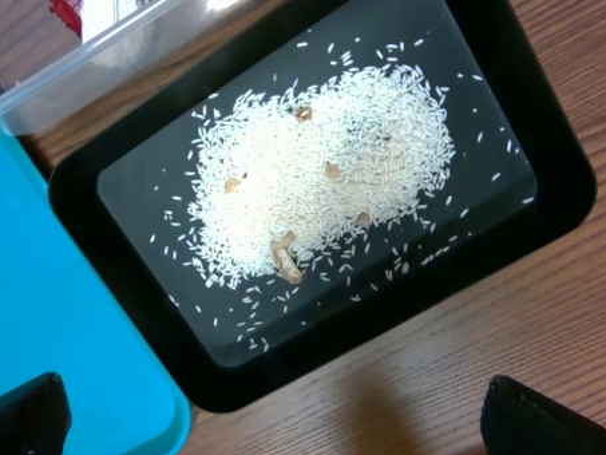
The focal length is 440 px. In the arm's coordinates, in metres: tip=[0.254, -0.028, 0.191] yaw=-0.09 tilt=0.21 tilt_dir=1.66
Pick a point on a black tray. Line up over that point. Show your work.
Black tray: pixel (225, 374)
Spot straight below the gripper: (286, 225)
Gap right in the image ≈ -0.043 m
Gap up in the image ≈ -0.109 m
Image right, in the arm's axes = (cos(yaw), sin(yaw)) = (cos(-0.09), sin(-0.09)) = (0.996, -0.090)
Image up, in the arm's axes = (-sin(yaw), cos(yaw)) = (0.090, 0.996)
Move = gap right · image right + gap up · image up = -0.043 · (0.996, -0.090) + (-0.109) · (0.090, 0.996) = (-0.053, -0.105) m
New position = tip + move = (0.254, -0.028) + (-0.053, -0.105) = (0.201, -0.133) m
Length of the move = √((-0.053)² + (-0.105)²) = 0.118 m
Lined up before the move (within 0.02 m)? 0.118 ≥ 0.02, so no
